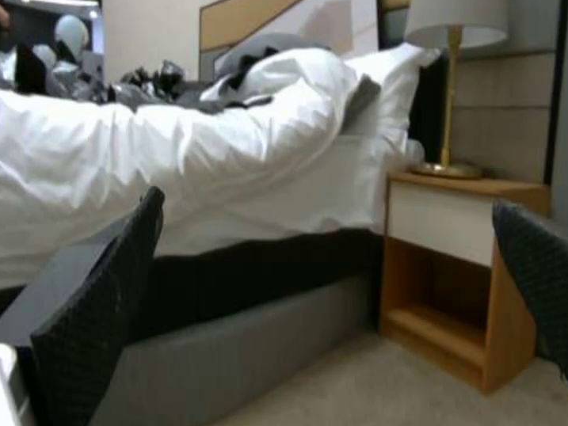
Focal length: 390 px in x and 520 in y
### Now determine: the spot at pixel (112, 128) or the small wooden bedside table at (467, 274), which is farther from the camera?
The small wooden bedside table at (467, 274).

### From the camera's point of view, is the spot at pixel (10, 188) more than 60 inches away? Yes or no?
No.

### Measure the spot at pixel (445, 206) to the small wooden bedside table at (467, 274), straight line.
Roughly 13.7 inches.

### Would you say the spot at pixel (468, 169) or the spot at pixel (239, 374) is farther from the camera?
The spot at pixel (468, 169).

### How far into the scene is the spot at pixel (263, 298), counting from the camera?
Roughly 38.4 inches.

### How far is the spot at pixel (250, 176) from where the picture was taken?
Roughly 33.4 inches.

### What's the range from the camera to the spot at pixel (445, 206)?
Roughly 42.3 inches.

